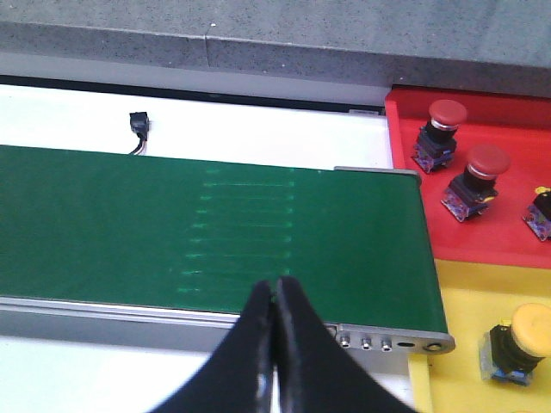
Operator: A person stands in front of the camera, facing it. Which of their hands, left or right, is nearer to the red button cap @ <448, 112>?
Robot: left
Operator: To look directly at the red plastic tray @ <513, 122>, should a person facing the camera head-on turn left or right?
Robot: left
Operator: Which side edge of the image, left or right, would the yellow tray @ <483, 294> reach if pushed sideways along the longest route out?
Robot: left
